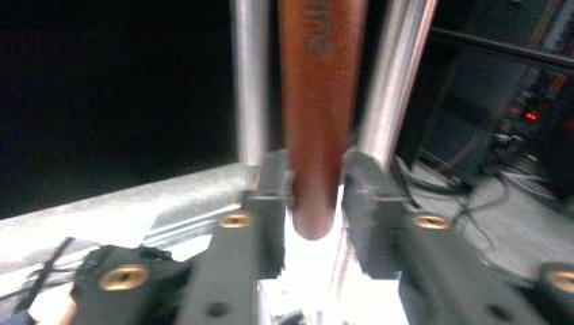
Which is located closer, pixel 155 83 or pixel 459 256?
pixel 459 256

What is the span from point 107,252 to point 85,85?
2.918 feet

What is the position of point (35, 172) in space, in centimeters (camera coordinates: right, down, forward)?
(-89.5, 3.8, 104.3)

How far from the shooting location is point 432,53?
1.228 m

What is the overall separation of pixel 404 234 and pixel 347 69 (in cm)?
4.3

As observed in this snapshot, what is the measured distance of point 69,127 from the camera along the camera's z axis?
39.51 inches

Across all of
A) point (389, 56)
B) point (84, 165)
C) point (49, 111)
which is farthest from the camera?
point (84, 165)

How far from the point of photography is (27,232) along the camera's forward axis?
110.5 centimetres

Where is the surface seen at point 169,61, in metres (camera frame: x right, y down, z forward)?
(-0.408, -0.351, 1.025)

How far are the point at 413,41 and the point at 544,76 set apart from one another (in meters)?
1.886

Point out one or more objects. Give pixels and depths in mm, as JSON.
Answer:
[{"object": "reddish-brown wooden handle", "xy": [318, 102], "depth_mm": 77}, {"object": "utensil stand", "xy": [395, 81], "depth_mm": 127}]

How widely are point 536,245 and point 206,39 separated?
161.3 cm

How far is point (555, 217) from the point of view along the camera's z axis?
1.421 meters

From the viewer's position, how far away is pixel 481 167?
1.471m

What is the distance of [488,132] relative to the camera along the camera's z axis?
1322mm

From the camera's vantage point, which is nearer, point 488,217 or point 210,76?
point 210,76

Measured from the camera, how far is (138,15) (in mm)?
897

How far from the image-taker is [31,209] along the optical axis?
1120 millimetres
